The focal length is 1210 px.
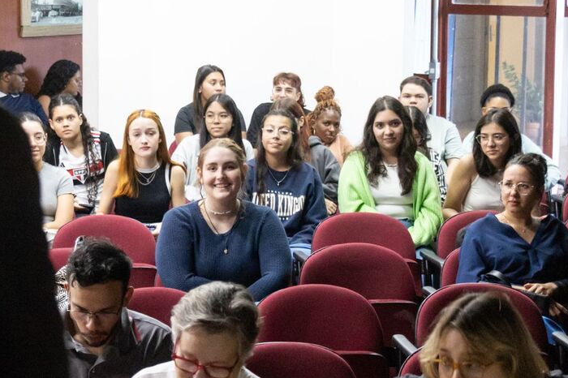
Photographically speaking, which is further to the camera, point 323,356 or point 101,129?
point 101,129

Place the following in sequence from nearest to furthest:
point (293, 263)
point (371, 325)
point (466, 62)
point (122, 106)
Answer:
1. point (371, 325)
2. point (293, 263)
3. point (122, 106)
4. point (466, 62)

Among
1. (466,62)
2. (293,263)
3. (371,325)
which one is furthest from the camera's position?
(466,62)

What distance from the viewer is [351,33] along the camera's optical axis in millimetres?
9038

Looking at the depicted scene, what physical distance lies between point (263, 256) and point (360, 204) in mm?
1453

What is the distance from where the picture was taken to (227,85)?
882cm

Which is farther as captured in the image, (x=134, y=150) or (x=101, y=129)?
(x=101, y=129)

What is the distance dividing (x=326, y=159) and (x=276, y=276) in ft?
7.04

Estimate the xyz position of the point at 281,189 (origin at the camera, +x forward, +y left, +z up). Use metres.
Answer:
(5.97, 0.01, 0.00)

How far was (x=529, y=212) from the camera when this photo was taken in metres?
4.96

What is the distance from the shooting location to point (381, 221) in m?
5.60

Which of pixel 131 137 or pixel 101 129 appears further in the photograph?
pixel 101 129

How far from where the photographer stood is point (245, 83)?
8.81m

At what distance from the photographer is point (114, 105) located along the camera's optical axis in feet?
27.1

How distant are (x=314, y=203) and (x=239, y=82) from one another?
301 cm

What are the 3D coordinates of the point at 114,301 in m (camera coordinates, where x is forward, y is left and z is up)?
(3.22, 0.45, -0.30)

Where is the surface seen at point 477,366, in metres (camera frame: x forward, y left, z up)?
(2.64, -0.41, -0.38)

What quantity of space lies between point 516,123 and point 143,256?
2.06 m

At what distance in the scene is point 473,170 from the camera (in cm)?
631

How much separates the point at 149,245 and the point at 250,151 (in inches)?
69.2

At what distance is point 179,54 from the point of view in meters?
8.58

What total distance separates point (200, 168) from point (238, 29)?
4104 millimetres

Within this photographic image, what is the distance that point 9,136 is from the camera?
102 cm
